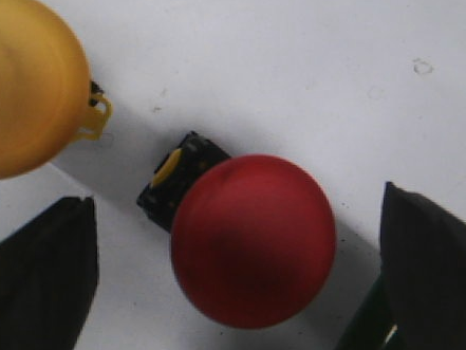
1. Do you know how wide the red button is? No need to be exact.
Looks like 38 mm.
2. What's the z-distance of the red button from the camera? No need to be exact.
That's 116 mm.
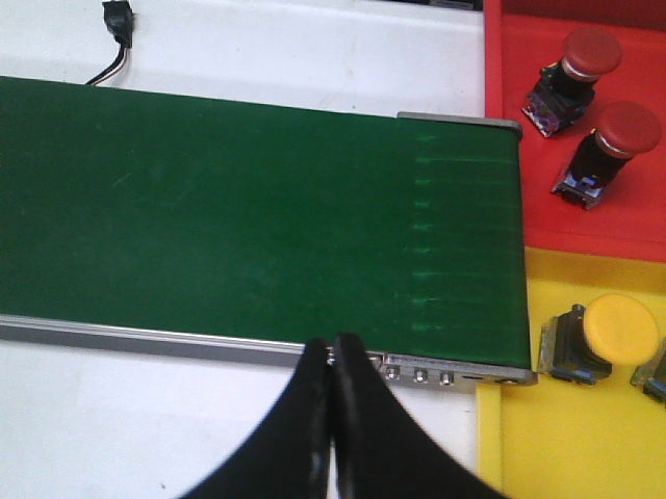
3. Do you know how wide the yellow button at (620, 330) is? No need to be exact.
Looks like 36 mm.
4. What's the z-distance of the shallow red plastic tray from the camera? No need to be exact.
That's 444 mm.
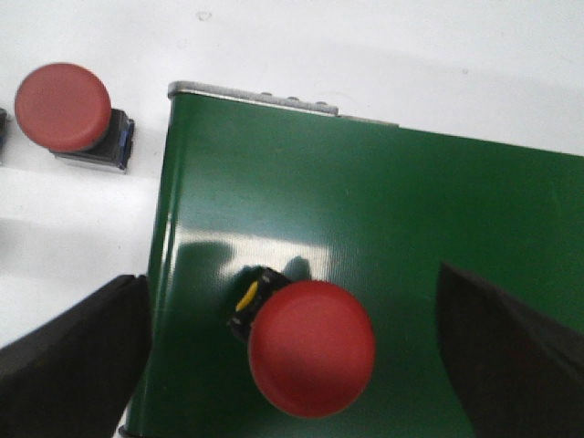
5. What's the z-distance of the red button at (311, 347) from the camera? No need to be exact.
That's 134 mm.
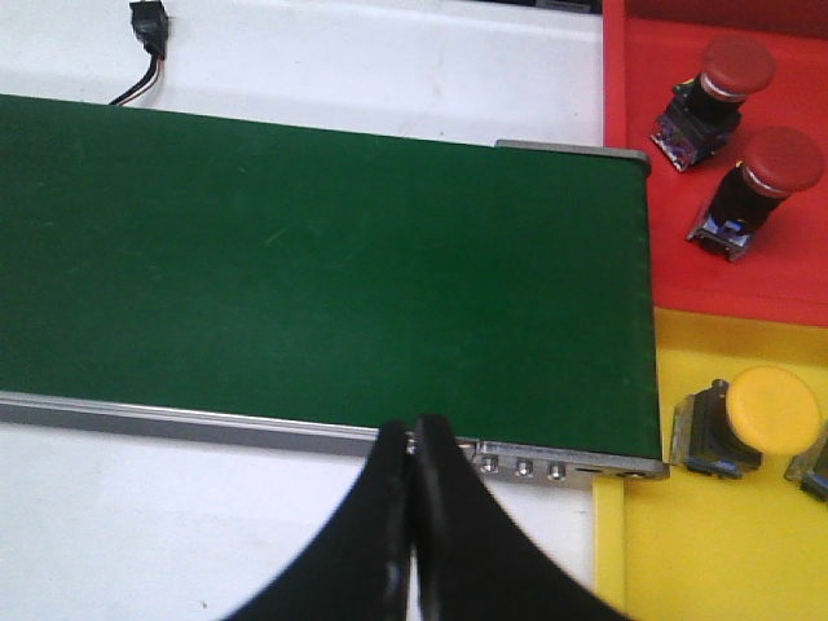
6. What's the z-distance of the yellow plastic tray at (691, 546) from the camera? No need to be exact.
That's 312 mm.
